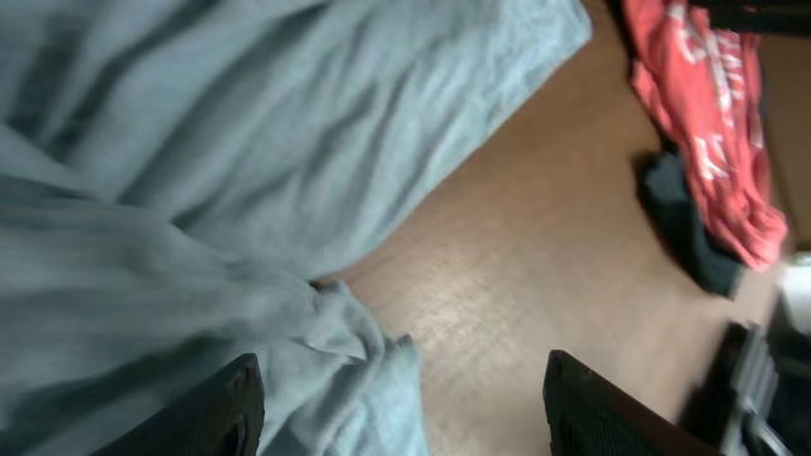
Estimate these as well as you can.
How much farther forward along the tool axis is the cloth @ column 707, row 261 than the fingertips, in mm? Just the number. 237
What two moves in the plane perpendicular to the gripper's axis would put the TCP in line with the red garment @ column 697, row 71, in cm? 25.4 to the right / 3.9 up
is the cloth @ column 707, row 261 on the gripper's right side Yes
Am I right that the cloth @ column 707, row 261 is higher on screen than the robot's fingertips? Yes
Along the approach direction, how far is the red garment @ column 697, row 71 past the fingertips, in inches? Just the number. 12.2
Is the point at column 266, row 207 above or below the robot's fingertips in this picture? Above
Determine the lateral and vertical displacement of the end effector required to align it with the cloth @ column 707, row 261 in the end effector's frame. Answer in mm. 263 to the right / 110 down
